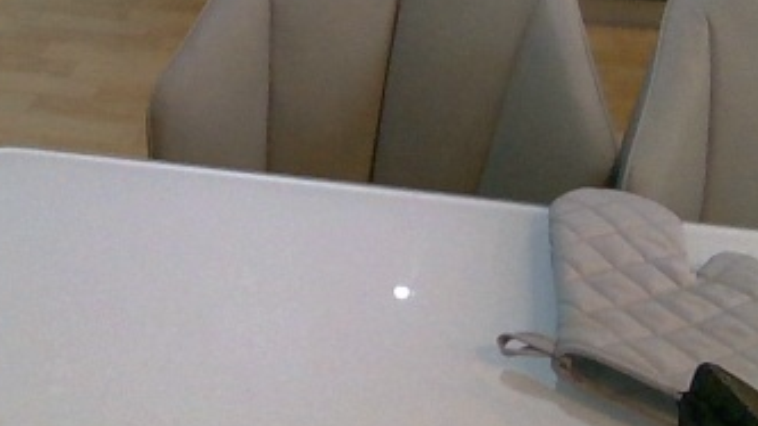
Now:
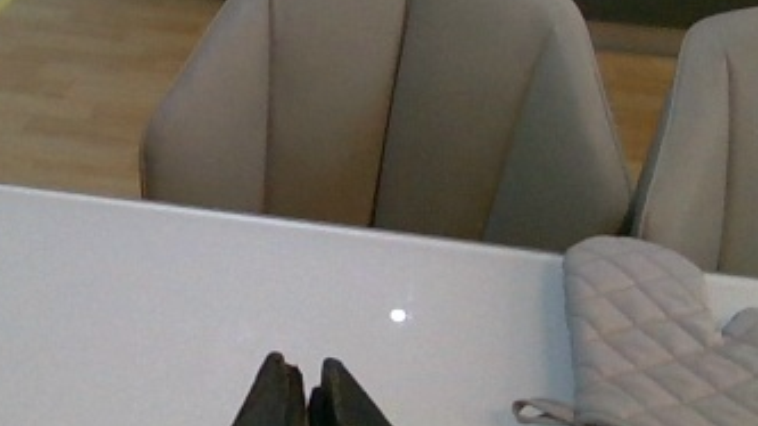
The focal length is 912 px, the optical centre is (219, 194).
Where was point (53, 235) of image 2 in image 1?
[66, 194]
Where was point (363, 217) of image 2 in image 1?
[362, 175]
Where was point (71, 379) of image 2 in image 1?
[87, 321]
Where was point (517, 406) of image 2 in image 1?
[503, 340]
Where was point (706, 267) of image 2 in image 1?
[685, 217]
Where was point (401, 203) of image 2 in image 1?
[399, 163]
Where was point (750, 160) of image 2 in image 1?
[730, 117]
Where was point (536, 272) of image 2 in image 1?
[524, 222]
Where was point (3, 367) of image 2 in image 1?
[23, 312]
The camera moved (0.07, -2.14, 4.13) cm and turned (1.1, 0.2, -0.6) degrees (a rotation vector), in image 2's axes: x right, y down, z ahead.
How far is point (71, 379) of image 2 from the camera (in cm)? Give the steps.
Same point in image 1: (87, 321)
Lens distortion: small
With the camera's turn undone = (87, 321) rotated by (-1.1, -0.2, 0.6) degrees = (82, 338)
Disparity in y = 338 - 379 = -41 px
Pixels from centre = 338 - 194 = 144 px
Depth = (focal length * move down - pixels from centre * move ahead) / disparity = (912 * (-2.14) - 144 * 4.13) / (-41) = (-1951.68 - 594.72) / (-41) = -2546.4 / (-41) = 62.1 cm
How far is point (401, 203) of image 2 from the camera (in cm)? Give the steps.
Same point in image 1: (399, 163)
Lens distortion: small
With the camera's turn undone = (399, 163) rotated by (-1.1, -0.2, 0.6) degrees = (396, 182)
Disparity in y = 182 - 203 = -21 px
Pixels from centre = 182 - 194 = -12 px
Depth = (focal length * move down - pixels from centre * move ahead) / disparity = (912 * (-2.14) - (-12) * 4.13) / (-21) = (-1951.68 - (-49.56)) / (-21) = -1902.12 / (-21) = 90.6 cm
